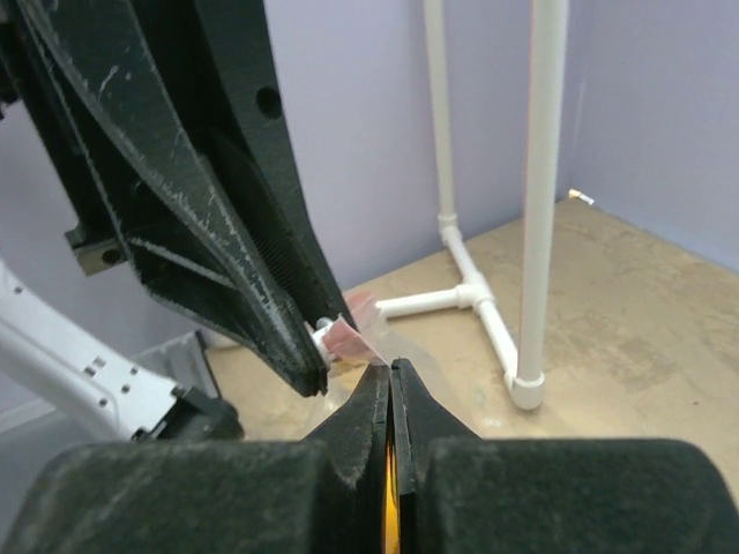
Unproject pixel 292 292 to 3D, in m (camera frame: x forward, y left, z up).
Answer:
(0.145, 0.022, -0.005)

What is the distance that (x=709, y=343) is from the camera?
59.3cm

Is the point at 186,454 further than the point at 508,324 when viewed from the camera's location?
No

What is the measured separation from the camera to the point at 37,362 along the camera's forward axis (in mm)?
396

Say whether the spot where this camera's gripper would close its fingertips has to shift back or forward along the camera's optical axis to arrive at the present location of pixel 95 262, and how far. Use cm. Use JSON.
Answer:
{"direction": "forward", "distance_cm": 2.8}

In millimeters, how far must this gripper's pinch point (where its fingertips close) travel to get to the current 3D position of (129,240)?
94

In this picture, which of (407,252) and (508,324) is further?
(407,252)

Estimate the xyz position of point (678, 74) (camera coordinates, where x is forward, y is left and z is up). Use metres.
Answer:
(0.698, -0.447, 0.293)

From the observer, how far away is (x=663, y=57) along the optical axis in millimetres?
710

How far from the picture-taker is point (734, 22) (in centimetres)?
61.2

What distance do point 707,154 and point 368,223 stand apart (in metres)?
0.508

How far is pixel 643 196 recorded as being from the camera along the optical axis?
0.822 metres

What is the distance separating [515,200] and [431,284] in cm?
27.2

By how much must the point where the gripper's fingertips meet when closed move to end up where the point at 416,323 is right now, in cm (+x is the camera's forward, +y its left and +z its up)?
(54.7, -5.9, -3.7)

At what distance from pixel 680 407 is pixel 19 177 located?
0.755 m

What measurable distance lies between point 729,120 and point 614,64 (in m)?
0.205

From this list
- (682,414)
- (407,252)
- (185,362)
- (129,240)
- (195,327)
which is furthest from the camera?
(407,252)

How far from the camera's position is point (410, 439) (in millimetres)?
85

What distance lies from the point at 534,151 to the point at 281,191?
29.3 centimetres

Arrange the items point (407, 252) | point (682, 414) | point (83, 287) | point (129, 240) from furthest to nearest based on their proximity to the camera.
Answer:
point (407, 252) > point (83, 287) > point (682, 414) > point (129, 240)

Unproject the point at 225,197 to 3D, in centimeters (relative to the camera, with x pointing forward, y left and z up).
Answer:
(14.0, 3.9, 2.2)

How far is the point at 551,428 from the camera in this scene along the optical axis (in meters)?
0.529

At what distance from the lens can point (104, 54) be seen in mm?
123

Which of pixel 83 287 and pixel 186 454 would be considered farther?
pixel 83 287

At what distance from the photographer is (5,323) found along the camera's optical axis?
1.293 ft

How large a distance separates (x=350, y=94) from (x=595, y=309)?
44.3 centimetres

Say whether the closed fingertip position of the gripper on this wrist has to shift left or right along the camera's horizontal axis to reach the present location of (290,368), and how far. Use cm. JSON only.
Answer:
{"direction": "left", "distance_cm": 2.9}
